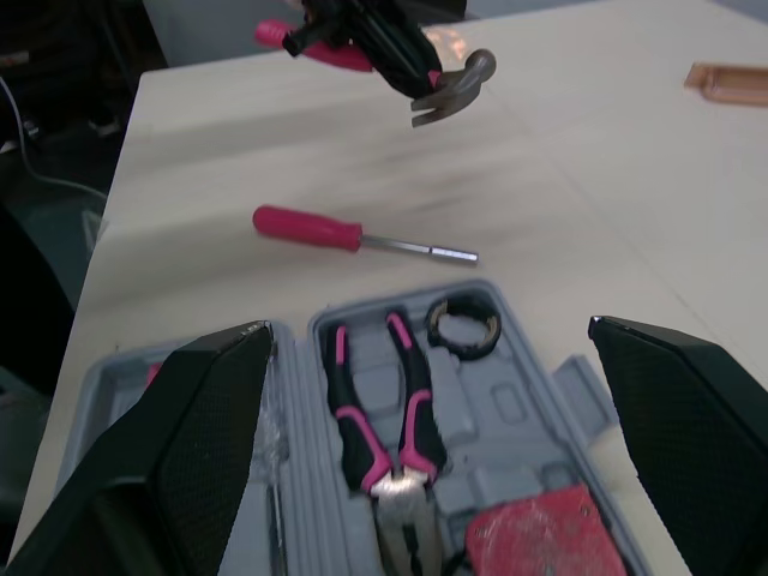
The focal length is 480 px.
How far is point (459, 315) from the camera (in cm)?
29.1
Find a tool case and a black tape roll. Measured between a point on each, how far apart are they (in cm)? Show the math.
Tool case: pixel (519, 425), depth ≈ 23.7 cm
Black tape roll: pixel (465, 305), depth ≈ 28.9 cm
Offset in the image plane ≈ 6.1 cm
Depth offset = 28.9 - 23.7 = 5.2 cm
Total distance = sqrt(offset in the image plane^2 + depth offset^2) = sqrt(6.1^2 + 5.2^2) = 8.0 cm
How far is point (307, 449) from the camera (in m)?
0.230
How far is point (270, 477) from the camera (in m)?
0.225
